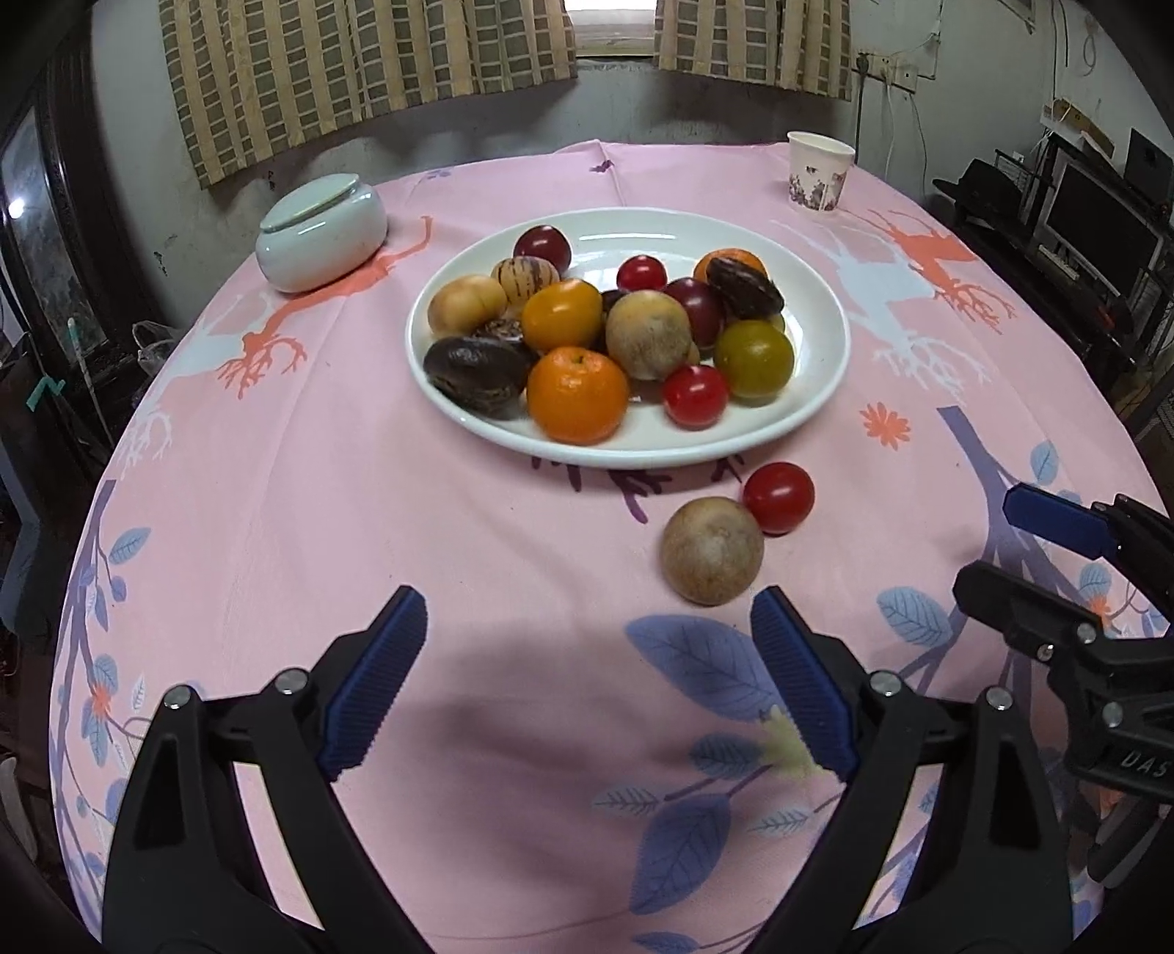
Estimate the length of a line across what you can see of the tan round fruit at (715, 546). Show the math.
True span ~ 4.1 cm
Edge pixels: (672, 590), (750, 512)
Apparent span = sqrt((750 - 672)**2 + (590 - 512)**2) = 110 px
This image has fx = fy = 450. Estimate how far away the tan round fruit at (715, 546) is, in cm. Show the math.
Distance from the camera = focal length * true span / apparent span = 450 * 4.1 / 110 = 16.8 cm
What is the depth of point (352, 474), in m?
0.212
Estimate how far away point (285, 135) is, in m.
0.613
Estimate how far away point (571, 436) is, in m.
0.192
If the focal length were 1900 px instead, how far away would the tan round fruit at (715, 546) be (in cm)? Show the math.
Distance from the camera = focal length * true span / apparent span = 1900 * 4.1 / 110 = 70.8 cm
